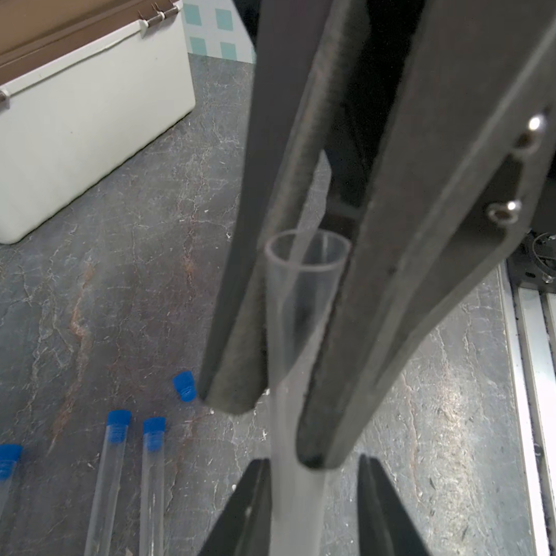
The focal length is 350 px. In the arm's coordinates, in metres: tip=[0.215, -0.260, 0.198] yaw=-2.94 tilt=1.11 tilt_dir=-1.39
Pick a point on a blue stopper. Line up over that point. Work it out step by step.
Blue stopper: at (184, 382)
Spot straight below the gripper: (312, 480)
Gap right in the image ~ -0.099 m
Gap up in the image ~ 0.095 m
Image right, in the arm's axes = (cos(yaw), sin(yaw)) = (cos(-2.94), sin(-2.94)) = (-0.980, -0.200)
Image up, in the arm's axes = (-sin(yaw), cos(yaw)) = (0.200, -0.980)
Move = gap right * image right + gap up * image up = -0.099 * (-0.980, -0.200) + 0.095 * (0.200, -0.980) = (0.116, -0.073) m
Goal = tip + move = (0.215, -0.260) + (0.116, -0.073) = (0.331, -0.333) m
Length of the move = sqrt(0.116**2 + (-0.073)**2) = 0.137 m
Lined up before the move (within 0.02 m)? 0.137 >= 0.02, so no
